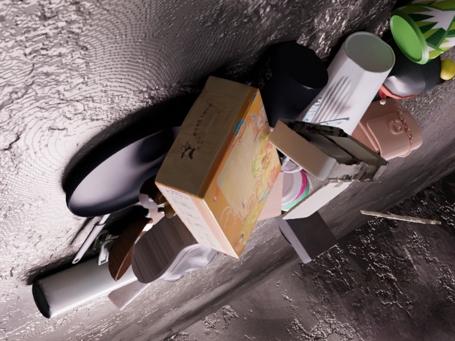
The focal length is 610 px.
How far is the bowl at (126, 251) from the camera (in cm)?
98.0
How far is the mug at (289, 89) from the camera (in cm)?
74.2
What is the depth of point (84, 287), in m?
1.00
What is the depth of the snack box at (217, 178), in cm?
73.5
